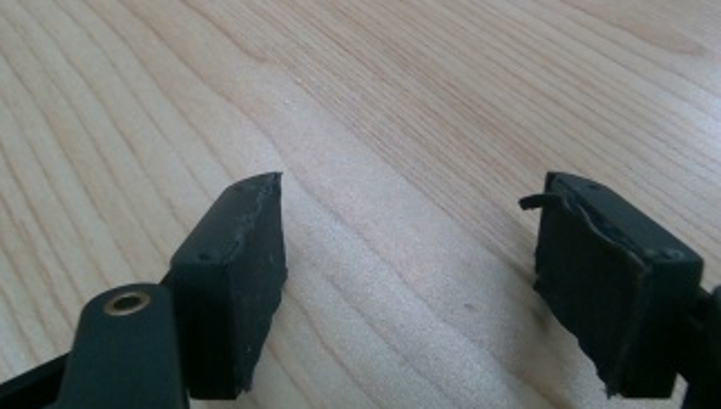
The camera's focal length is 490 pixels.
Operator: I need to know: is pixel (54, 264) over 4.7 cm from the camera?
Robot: Yes.
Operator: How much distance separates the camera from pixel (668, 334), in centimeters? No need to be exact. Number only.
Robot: 7
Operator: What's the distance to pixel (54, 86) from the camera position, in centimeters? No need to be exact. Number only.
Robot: 14
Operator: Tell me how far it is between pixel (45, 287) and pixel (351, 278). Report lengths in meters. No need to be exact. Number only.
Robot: 0.07
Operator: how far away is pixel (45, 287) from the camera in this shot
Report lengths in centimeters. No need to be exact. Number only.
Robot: 11
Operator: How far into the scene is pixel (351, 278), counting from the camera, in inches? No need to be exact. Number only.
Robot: 4
